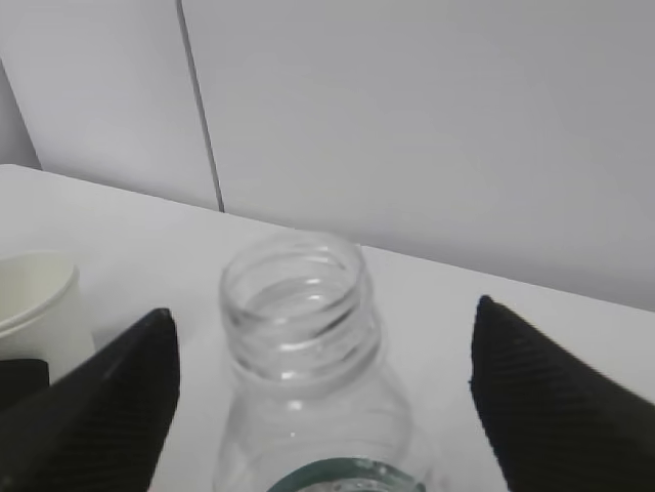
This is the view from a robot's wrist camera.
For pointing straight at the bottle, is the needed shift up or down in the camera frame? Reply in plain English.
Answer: Shift down.
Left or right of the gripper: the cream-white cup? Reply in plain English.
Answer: Pretty sure it's left.
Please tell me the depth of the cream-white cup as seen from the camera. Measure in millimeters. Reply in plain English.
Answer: The cream-white cup sits about 251 mm away.
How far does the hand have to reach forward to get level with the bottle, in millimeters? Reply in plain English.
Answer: 108 mm more.
